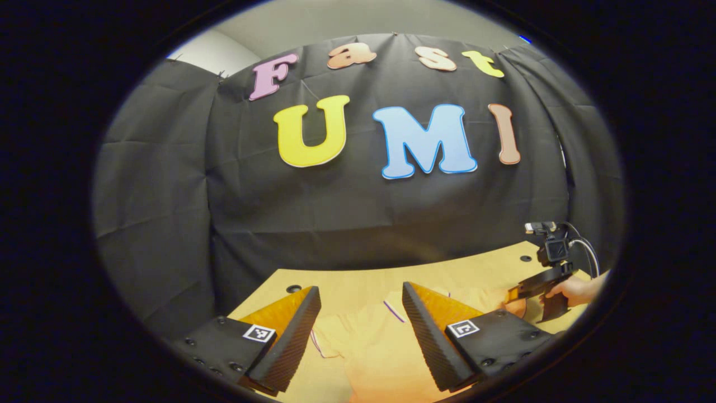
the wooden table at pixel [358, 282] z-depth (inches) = 22.3
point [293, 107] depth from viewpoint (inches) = 25.3
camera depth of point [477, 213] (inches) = 23.3
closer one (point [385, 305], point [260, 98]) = point [385, 305]
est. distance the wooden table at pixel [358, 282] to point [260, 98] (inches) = 41.7
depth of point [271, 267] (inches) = 29.4
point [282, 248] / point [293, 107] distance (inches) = 28.1
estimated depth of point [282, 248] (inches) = 28.4
